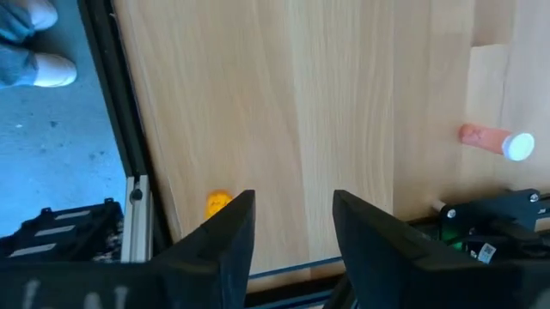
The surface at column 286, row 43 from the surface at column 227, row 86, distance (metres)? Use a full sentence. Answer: The distance from the surface at column 286, row 43 to the surface at column 227, row 86 is 0.054 meters.
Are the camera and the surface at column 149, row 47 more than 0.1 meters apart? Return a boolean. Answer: true
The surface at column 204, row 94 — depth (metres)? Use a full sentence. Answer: In this image, the depth of the surface at column 204, row 94 is roughly 0.206 meters.
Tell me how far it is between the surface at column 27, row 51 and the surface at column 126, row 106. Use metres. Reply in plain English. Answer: Straight-line distance, the surface at column 27, row 51 to the surface at column 126, row 106: 0.779 meters.
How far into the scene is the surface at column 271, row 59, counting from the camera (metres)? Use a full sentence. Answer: From the lens, the surface at column 271, row 59 is about 0.204 meters away.
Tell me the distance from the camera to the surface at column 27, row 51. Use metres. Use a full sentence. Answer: The surface at column 27, row 51 sits 0.746 meters from the camera.
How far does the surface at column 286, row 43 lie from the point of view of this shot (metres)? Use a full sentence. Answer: The scene depth at the surface at column 286, row 43 is 0.202 meters.
